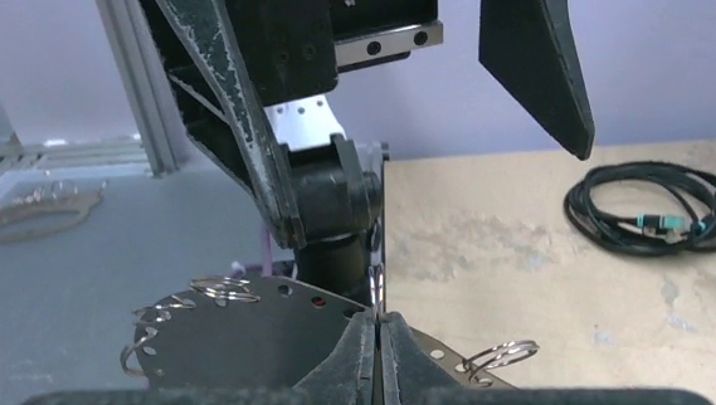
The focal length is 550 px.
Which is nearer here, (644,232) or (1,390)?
(1,390)

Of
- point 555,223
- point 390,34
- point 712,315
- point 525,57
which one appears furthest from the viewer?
point 555,223

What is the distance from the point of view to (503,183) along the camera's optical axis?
2.184ft

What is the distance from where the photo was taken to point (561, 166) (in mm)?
683

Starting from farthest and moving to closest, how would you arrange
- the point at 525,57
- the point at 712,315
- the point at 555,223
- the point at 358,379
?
the point at 555,223, the point at 712,315, the point at 525,57, the point at 358,379

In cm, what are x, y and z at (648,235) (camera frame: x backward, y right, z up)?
(-51.3, 28.2, -3.2)

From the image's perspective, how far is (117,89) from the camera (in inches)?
33.83

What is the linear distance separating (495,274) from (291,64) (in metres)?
0.376

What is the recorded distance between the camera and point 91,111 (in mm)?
887

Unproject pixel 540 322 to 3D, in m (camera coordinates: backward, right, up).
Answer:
(-0.466, 0.159, -0.105)

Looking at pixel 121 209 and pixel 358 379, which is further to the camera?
pixel 121 209

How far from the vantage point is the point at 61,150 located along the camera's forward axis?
0.894 m

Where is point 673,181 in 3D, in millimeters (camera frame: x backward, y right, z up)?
(-608, 364, 24)

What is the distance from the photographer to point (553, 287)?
1.645 feet

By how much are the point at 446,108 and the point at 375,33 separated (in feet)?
1.708

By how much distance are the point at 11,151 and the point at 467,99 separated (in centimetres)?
78.6

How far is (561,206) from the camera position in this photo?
0.610m

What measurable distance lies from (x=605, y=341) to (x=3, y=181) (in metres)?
0.796

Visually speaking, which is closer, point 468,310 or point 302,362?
point 302,362

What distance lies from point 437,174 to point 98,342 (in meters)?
0.425

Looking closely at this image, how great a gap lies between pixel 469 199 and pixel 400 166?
0.120 meters

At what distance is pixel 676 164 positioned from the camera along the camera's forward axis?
66.2 cm

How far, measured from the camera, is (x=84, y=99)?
2.873 feet
